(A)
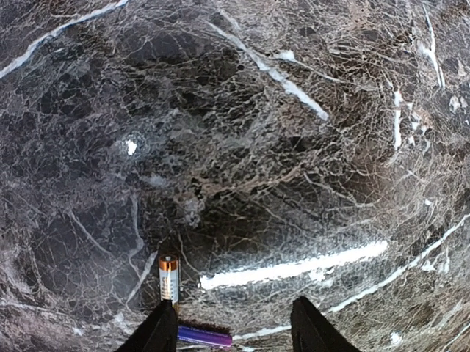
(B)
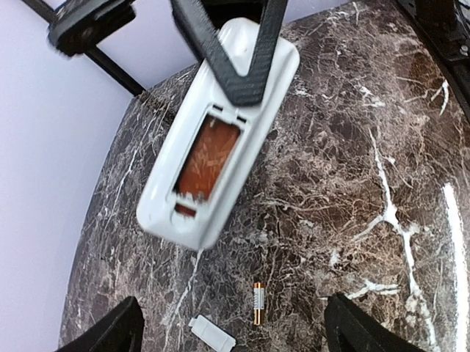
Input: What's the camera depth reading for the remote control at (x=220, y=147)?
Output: Approximately 12.9 cm.
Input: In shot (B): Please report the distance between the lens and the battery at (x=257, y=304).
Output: Looks like 22.4 cm.
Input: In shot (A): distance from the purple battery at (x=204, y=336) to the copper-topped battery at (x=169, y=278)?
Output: That's roughly 4.8 cm.
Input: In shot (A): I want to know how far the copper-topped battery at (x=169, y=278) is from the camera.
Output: The camera is 12.6 cm from the copper-topped battery at (x=169, y=278).
